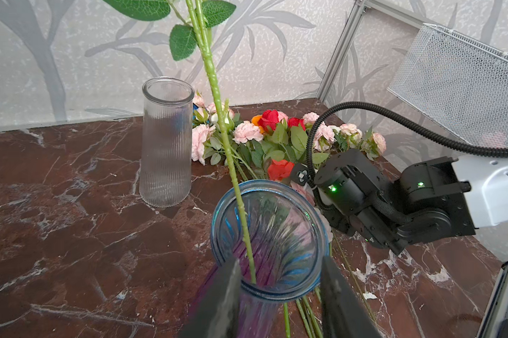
### How much higher or lower than the tool line is the green stem at column 286, row 319, as seen by the wrist camera? (Unit: inches)
Down 11.4 in.

### What's the left-right separation from the fingertips to the green stem at column 286, row 319? (Unit: inches)
Right 0.5 in.

### find the forward offset of the green stem at column 286, row 319 from the fingertips along the gripper's axis
(Unit: inches)
5.2 in.

### my fingertips and the red bloom at column 279, row 169: how far apart? (Unit: inches)
15.7 in.

